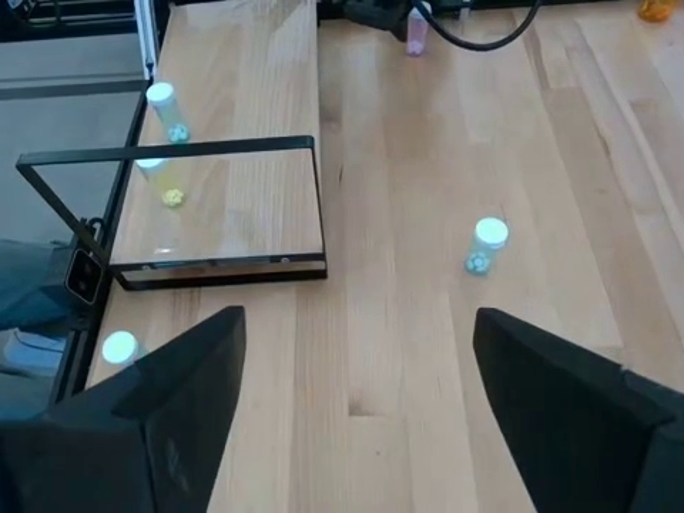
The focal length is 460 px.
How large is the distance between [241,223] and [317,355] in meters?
0.142

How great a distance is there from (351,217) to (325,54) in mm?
271

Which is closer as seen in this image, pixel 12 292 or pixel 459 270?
pixel 459 270

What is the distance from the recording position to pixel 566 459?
0.253ft

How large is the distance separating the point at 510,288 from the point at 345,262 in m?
0.158

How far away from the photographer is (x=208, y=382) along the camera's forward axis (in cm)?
8.0

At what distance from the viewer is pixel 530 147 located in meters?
0.520

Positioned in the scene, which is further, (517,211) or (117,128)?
(117,128)

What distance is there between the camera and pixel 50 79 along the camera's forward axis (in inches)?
80.82

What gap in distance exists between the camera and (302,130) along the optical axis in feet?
1.597

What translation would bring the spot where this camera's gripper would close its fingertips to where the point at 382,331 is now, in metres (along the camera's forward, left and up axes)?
(0.311, -0.032, -0.050)

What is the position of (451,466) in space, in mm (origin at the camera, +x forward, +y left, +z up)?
(363, -85, -165)

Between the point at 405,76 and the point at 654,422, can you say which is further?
the point at 405,76

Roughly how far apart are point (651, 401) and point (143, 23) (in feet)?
2.242

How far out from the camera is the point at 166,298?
1.460 ft

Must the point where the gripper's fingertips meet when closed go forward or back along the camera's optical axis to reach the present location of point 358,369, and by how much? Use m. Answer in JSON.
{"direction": "forward", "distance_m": 0.294}

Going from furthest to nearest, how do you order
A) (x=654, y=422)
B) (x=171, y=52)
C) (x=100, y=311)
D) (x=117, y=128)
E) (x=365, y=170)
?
(x=117, y=128) → (x=171, y=52) → (x=365, y=170) → (x=100, y=311) → (x=654, y=422)

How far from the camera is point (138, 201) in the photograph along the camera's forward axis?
44.5 centimetres

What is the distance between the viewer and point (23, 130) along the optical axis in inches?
74.41

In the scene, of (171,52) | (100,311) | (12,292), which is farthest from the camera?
(12,292)

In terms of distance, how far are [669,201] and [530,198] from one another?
135 millimetres

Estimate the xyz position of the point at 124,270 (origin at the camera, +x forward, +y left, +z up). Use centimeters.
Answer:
(41.9, 20.5, -1.3)

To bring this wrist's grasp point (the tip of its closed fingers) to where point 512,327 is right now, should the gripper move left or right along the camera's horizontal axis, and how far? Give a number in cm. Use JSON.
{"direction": "right", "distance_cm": 3.1}

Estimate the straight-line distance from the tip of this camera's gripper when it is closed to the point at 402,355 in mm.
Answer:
310

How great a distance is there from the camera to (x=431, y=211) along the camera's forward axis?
48.3 centimetres

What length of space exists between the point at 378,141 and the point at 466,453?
0.339 meters

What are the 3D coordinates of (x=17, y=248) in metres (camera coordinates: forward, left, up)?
(0.763, 0.566, 0.014)
